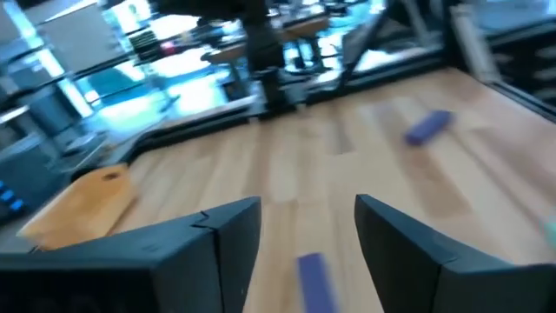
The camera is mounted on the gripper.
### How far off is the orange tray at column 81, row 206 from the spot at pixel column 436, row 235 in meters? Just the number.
0.570

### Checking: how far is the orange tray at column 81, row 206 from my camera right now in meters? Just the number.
0.485

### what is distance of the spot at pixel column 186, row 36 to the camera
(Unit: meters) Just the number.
3.957

